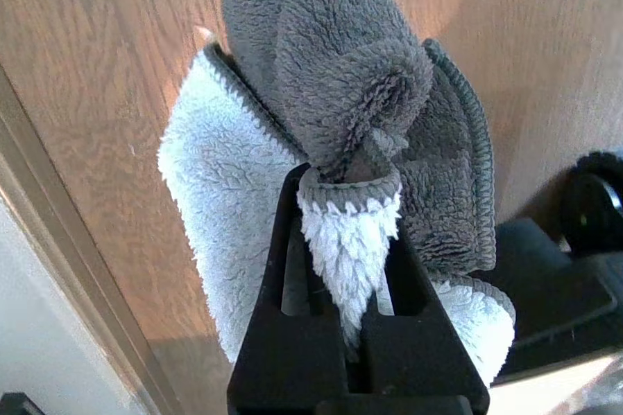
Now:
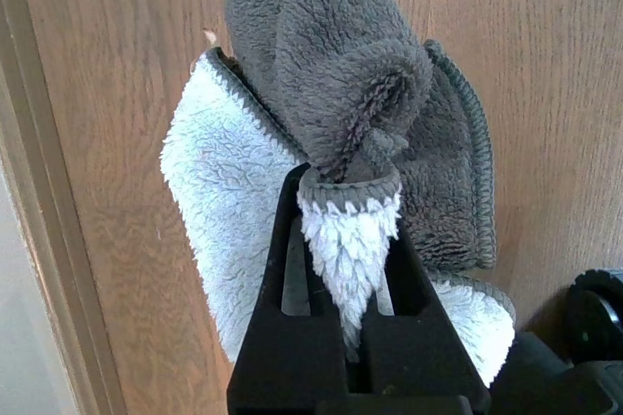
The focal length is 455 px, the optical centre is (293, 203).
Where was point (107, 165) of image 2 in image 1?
[58, 79]
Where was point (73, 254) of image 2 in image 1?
[43, 180]
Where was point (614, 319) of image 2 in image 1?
[616, 204]
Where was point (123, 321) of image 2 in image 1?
[112, 238]
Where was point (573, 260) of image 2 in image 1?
[577, 141]
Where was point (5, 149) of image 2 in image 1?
out of view
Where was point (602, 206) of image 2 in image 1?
[615, 81]
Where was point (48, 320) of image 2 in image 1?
[33, 250]
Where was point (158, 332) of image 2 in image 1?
[150, 245]
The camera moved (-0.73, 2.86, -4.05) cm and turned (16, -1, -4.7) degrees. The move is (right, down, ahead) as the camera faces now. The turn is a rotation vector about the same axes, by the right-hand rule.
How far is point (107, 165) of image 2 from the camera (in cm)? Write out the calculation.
Match in image 1: (58, 79)
Lens distortion: small
With the camera's turn undone = (58, 79) rotated by (-16, 1, 4.7) degrees = (82, 192)
Parallax in y = 192 - 165 = 27 px
Pixels from centre = 192 - 203 = -11 px
Depth = (focal length × move down - pixels from centre × move ahead) / parallax = (455 × 2.86 - (-11) × (-4.05)) / 27 = (1301.3 - 44.55) / 27 = 1256.75 / 27 = 46.5 cm
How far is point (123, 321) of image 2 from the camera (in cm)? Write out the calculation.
Match in image 1: (112, 238)
Lens distortion: small
With the camera's turn undone = (112, 238) rotated by (-16, 1, 4.7) degrees = (103, 355)
Parallax in y = 355 - 321 = 34 px
Pixels from centre = 355 - 203 = 152 px
Depth = (focal length × move down - pixels from centre × move ahead) / parallax = (455 × 2.86 - 152 × (-4.05)) / 34 = (1301.3 - (-615.6)) / 34 = 1916.9 / 34 = 56.4 cm
